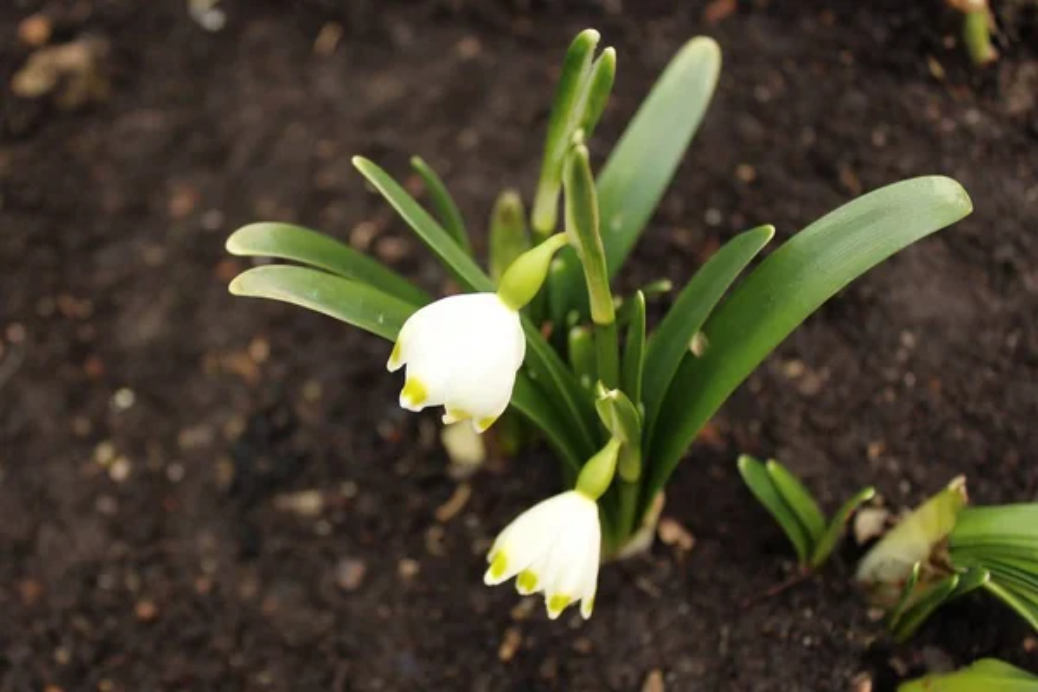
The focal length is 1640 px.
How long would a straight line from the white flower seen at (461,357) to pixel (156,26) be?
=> 27.1 cm.
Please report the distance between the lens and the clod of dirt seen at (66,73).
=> 49.9 cm.
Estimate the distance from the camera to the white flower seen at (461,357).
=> 28.8 cm.
